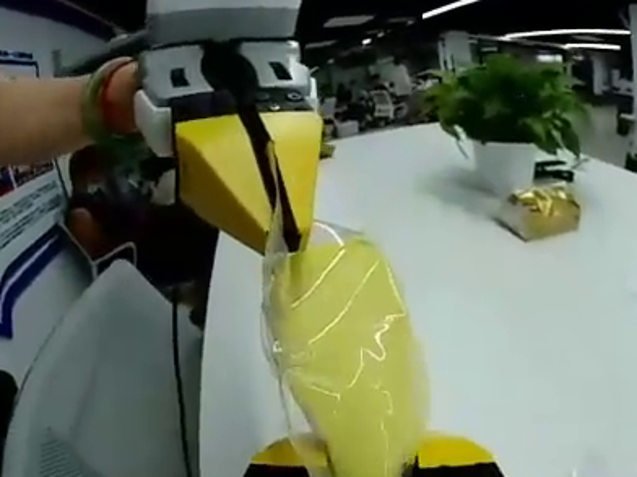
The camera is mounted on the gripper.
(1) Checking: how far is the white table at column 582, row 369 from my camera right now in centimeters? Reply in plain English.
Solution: The camera depth at the white table at column 582, row 369 is 25.2 centimeters.
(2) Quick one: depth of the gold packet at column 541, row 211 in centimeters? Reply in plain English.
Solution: The depth of the gold packet at column 541, row 211 is 48.1 centimeters.
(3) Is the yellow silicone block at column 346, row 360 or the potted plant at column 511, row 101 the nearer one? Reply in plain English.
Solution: In the depth comparison of the yellow silicone block at column 346, row 360 and the potted plant at column 511, row 101, the closer one is the yellow silicone block.
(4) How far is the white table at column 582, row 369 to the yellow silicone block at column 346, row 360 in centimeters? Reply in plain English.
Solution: The straight-line distance between the white table at column 582, row 369 and the yellow silicone block at column 346, row 360 is 32.4 centimeters.
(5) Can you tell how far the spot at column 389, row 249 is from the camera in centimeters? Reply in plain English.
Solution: The spot at column 389, row 249 is at a depth of 57.7 centimeters.
